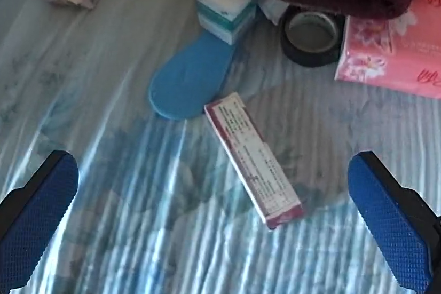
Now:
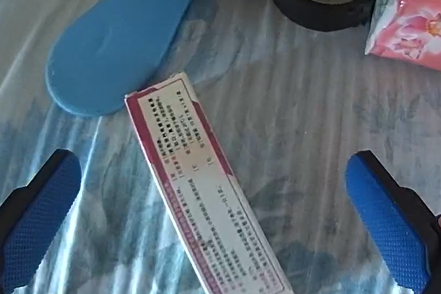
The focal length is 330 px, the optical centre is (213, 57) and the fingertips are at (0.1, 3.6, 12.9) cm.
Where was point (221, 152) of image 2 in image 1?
[260, 132]
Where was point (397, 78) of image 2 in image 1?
[354, 92]
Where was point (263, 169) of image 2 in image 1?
[281, 143]
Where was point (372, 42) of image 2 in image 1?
[337, 72]
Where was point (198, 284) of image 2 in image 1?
[249, 205]
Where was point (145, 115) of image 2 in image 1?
[217, 115]
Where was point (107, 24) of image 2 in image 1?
[186, 65]
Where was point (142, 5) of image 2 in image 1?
[207, 54]
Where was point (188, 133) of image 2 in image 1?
[241, 123]
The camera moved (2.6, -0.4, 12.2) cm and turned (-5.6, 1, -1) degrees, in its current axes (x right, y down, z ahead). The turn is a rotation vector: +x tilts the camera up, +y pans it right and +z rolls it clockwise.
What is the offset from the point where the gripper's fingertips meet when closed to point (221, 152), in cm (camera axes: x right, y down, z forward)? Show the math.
Same point in image 1: (260, 132)
Lens distortion: small
With the camera's turn undone = (260, 132) rotated by (5.6, -1, 1) degrees = (252, 99)
Shift in y = 99 - 152 = -53 px
Pixels from centre = 99 - 57 = 42 px
Depth = (focal length * move down - pixels from centre * move ahead) / shift = (330 * (-0.4) - 42 * 12.2) / (-53) = (-132 - 512.4) / (-53) = -644.4 / (-53) = 12.2 cm
Right of the camera = (x - centre x) * depth / focal length = (221 - 213) * 12.2 / 330 = 0.3 cm
Down from the camera = (y - centre y) * depth / focal length = (152 - 57) * 12.2 / 330 = 3.5 cm
From the fingertips = (right, down, depth) - fingertips = (0.3, 3.5, 12.2) - (0.1, 3.6, 12.9) = (0.2, -0.1, -0.7) cm
Between the fingers? yes
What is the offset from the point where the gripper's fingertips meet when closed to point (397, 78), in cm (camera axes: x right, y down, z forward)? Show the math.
Same point in image 1: (354, 92)
Lens distortion: too large to triangulate
Depth: about 14.1 cm
Right of the camera: about 8.9 cm
Down from the camera: about 1.0 cm
From the fingertips = (right, down, depth) - fingertips = (8.9, 1.0, 14.1) - (0.1, 3.6, 12.9) = (8.8, -2.6, 1.2) cm
Between the fingers? no
